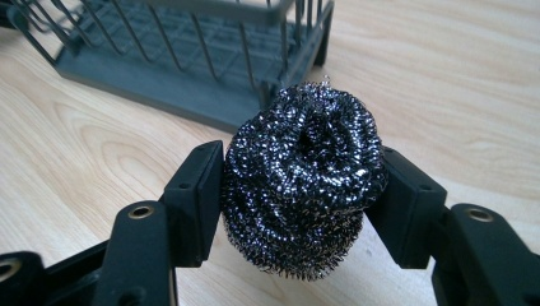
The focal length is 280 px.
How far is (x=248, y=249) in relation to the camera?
0.09 meters

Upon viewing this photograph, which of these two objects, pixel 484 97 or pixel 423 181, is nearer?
pixel 423 181

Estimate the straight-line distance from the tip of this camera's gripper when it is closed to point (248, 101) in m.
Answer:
0.10

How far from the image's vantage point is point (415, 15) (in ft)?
0.88

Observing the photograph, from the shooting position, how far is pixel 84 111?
235 mm

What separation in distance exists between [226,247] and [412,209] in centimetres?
12.0

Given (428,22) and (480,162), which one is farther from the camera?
(428,22)

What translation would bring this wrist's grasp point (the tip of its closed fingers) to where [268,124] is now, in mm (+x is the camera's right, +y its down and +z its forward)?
(-9, -15, -25)

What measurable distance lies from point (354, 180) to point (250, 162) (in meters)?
0.03

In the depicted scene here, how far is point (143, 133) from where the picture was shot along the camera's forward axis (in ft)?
0.71

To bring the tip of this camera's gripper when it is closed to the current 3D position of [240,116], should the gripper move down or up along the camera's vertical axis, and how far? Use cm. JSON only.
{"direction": "up", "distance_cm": 3.2}

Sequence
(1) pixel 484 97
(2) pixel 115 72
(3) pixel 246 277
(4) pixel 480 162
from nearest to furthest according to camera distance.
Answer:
(3) pixel 246 277 < (4) pixel 480 162 < (1) pixel 484 97 < (2) pixel 115 72

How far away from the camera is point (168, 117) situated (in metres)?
0.22

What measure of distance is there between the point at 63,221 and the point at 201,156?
0.513 ft

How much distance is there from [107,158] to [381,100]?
21.4cm

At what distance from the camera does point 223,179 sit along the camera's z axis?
0.10 metres

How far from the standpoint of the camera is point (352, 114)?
8.3 centimetres

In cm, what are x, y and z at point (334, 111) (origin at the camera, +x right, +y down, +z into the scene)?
(2.0, -1.3, 8.4)

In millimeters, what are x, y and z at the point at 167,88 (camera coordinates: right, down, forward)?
(-80, -50, 217)

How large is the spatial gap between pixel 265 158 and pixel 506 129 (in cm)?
20.2

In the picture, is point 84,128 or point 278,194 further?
point 84,128

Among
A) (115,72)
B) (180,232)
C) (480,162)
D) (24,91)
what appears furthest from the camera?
(24,91)

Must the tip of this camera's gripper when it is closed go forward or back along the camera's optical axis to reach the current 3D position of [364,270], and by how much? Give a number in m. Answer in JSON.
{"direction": "forward", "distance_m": 0.040}

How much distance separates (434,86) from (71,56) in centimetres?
31.4

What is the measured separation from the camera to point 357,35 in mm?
258

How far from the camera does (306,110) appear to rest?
86 mm

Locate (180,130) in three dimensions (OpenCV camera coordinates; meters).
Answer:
(-0.069, -0.017, 0.215)
